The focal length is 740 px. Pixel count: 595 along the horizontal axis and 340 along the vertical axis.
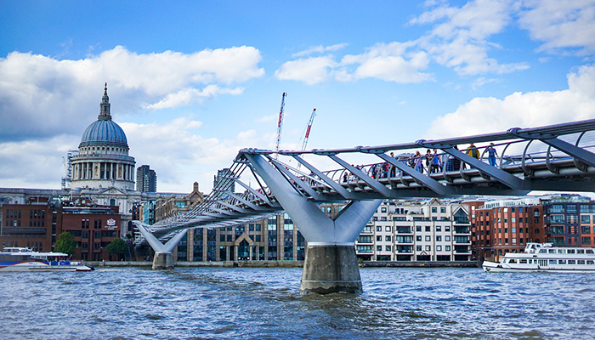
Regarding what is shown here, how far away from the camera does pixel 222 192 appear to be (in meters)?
68.9

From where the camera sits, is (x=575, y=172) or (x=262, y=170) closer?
(x=575, y=172)

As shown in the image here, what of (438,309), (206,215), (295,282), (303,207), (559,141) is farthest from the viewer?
(206,215)

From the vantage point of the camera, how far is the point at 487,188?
32062 millimetres

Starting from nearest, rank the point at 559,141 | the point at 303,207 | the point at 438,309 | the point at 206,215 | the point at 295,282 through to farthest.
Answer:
the point at 559,141
the point at 438,309
the point at 303,207
the point at 295,282
the point at 206,215

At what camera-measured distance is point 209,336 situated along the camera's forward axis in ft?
94.0

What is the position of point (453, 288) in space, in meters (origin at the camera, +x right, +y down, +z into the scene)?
(12.18, 9.26, 57.41)

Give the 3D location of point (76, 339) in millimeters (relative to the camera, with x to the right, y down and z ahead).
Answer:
(-8360, 6403, 27766)

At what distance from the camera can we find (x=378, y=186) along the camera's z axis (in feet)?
123

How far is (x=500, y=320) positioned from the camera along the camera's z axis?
3303cm

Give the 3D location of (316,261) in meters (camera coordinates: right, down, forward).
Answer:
(1.16, 5.53, 44.50)

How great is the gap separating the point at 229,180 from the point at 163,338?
39.1 metres

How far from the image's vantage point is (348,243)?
4503cm

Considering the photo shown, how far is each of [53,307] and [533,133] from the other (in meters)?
28.6

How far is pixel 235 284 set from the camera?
62.5 meters

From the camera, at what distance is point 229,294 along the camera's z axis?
50188 mm

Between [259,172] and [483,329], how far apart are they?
70.5ft

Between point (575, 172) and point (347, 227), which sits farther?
point (347, 227)

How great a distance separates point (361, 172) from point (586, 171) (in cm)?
1386

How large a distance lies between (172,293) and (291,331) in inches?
974

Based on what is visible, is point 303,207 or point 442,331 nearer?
point 442,331

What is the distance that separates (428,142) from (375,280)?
43523 millimetres

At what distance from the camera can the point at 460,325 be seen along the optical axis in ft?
101
